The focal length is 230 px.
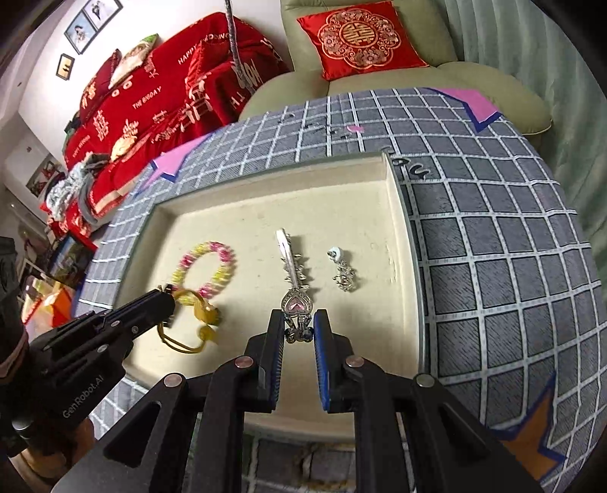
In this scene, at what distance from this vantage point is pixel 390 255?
166 mm

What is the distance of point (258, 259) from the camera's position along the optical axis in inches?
7.93

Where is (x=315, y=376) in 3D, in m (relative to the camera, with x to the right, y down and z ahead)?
(0.012, 0.078, 0.141)

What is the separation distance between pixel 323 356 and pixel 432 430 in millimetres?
47

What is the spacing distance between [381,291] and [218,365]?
5.37 inches

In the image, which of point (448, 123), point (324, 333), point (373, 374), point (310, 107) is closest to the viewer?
point (373, 374)

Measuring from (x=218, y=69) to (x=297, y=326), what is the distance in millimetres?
948

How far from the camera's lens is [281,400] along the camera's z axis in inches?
5.48

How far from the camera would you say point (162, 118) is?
1170mm

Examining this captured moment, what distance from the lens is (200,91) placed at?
0.621m

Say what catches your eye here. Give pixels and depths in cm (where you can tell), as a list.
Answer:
- silver hair clip (290, 262): 18.0 cm
- silver earring (343, 275): 16.9 cm
- pink-and-yellow bead bracelet (220, 273)
- yellow hair tie (203, 319)
- pink heart pendant (297, 305): 13.2 cm
- cream tray (395, 197): 16.7 cm

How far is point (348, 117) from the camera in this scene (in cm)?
28.0

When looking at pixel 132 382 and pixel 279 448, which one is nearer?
pixel 279 448

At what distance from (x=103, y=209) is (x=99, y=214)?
0.079 meters

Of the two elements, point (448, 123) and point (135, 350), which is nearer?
point (135, 350)

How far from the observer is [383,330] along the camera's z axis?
14.2cm

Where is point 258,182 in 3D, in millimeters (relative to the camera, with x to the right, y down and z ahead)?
(-39, -78, 227)

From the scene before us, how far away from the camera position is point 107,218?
1.267m
